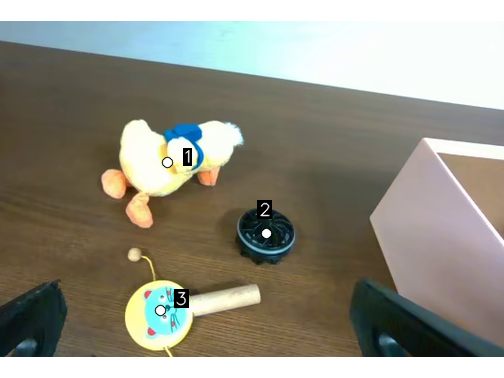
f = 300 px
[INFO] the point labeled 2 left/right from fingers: right: 5.0 cm
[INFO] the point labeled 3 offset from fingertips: left: 3.6 cm, down: 10.4 cm and forward: 8.8 cm
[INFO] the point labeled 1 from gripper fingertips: 19.9 cm
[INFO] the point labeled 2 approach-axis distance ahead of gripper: 15.4 cm
